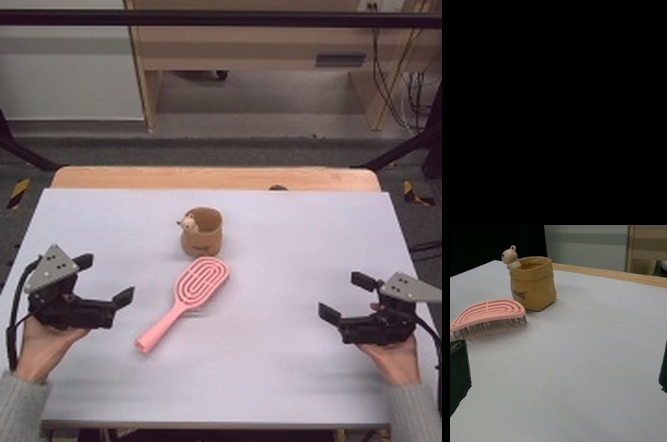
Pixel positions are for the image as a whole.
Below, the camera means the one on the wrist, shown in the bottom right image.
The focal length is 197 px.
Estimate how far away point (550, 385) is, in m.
0.214
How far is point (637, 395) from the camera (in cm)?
18.8
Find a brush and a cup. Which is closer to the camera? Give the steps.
Brush: at (459, 325), depth ≈ 29.1 cm
Cup: at (534, 284), depth ≈ 32.1 cm
Compare the depths: 29.1 < 32.1
Closer: brush
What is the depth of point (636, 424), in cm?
16.6
